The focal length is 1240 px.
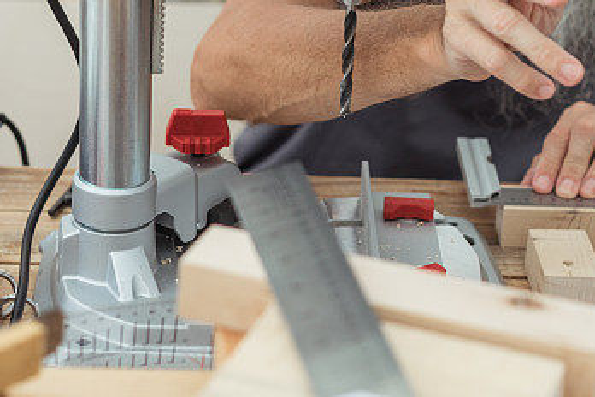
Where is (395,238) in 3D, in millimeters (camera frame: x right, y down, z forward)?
(94, 38, 1187)

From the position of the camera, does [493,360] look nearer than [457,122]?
Yes

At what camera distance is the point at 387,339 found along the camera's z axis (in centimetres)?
64

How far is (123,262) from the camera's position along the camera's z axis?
103 centimetres

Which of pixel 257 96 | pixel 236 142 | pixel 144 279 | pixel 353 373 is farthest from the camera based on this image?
pixel 236 142

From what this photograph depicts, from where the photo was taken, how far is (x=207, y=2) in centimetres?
231

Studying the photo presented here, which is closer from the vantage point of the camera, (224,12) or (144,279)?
(144,279)

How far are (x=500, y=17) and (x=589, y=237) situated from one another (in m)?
0.30

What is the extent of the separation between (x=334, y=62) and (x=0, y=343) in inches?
39.7

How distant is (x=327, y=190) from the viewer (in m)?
1.38

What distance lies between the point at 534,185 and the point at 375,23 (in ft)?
0.91

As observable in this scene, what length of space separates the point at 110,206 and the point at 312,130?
2.82 feet

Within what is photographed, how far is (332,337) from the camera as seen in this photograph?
25.1 inches

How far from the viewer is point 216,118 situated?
3.77 feet

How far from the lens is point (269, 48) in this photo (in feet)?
5.24

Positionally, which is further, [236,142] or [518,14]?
[236,142]

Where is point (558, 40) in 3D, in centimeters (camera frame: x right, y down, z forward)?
(40, -24, 189)

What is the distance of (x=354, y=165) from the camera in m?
1.87

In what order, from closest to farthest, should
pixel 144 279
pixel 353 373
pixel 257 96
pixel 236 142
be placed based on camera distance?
pixel 353 373 < pixel 144 279 < pixel 257 96 < pixel 236 142

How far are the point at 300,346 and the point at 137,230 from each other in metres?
0.43

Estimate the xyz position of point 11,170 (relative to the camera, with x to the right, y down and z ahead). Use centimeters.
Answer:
(-32, -3, 141)

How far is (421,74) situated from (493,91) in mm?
469

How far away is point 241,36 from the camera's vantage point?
1.62 meters
